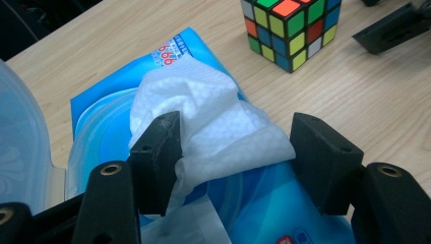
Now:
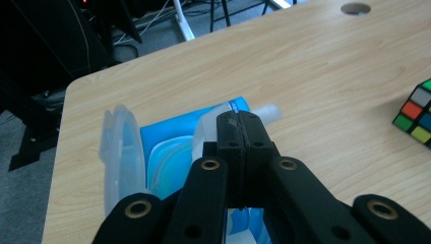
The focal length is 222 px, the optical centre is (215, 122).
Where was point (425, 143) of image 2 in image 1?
[274, 62]
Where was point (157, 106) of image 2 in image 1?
[43, 88]
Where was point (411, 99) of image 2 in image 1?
[245, 15]
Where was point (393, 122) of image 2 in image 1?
[250, 47]
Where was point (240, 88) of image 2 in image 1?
[119, 50]
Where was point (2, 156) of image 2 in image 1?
out of view
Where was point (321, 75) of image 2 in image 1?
[196, 15]
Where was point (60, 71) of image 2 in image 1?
hidden
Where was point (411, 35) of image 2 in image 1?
out of view
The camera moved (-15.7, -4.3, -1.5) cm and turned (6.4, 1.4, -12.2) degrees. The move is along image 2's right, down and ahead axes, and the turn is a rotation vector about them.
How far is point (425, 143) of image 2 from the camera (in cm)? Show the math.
Same point in image 1: (274, 62)
Lens distortion: small
With the camera's turn undone = (274, 62) rotated by (-6.4, -1.4, 12.2) degrees = (276, 101)
Disparity in x = 276 - 425 = -149 px
Pixels from centre = 276 - 215 = 61 px
Depth = (focal length * move right - pixels from centre * move ahead) / disparity = (222 * (-15.7) - 61 * (-1.5)) / (-149) = (-3485.4 - (-91.5)) / (-149) = -3393.9 / (-149) = 22.8 cm
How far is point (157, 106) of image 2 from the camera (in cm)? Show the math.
Same point in image 1: (43, 88)
Lens distortion: small
With the camera's turn undone = (43, 88) rotated by (-6.4, -1.4, 12.2) degrees = (46, 77)
Disparity in x = 46 - 157 = -111 px
Pixels from centre = 46 - 215 = -169 px
Depth = (focal length * move right - pixels from centre * move ahead) / disparity = (222 * (-15.7) - (-169) * (-1.5)) / (-111) = (-3485.4 - 253.5) / (-111) = -3738.9 / (-111) = 33.7 cm
